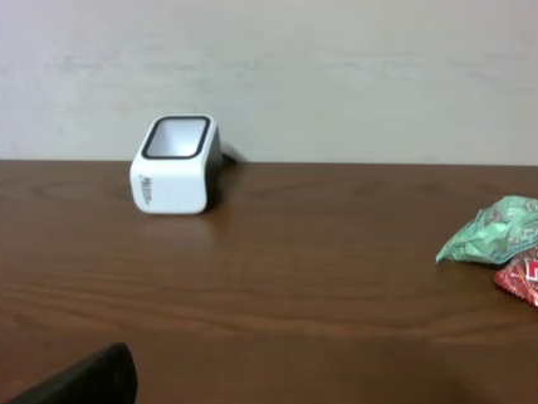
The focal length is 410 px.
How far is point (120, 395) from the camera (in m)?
0.087
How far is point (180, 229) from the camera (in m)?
0.463
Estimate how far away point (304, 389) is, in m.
0.283
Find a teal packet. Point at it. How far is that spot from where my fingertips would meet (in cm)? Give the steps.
Where the fingertips would meet: at (329, 374), depth ≈ 9.5 cm
Teal packet: at (505, 230), depth ≈ 37.4 cm
Forward = object depth − fingertip depth = 37.4 − 9.5 = 27.9 cm
Right of the fingertips ≈ 16.1 cm
Down from the fingertips ≈ -2.9 cm
Total distance = √(forward² + right² + down²) = √(27.9² + 16.1² + (-2.9)²) = 32.3 cm
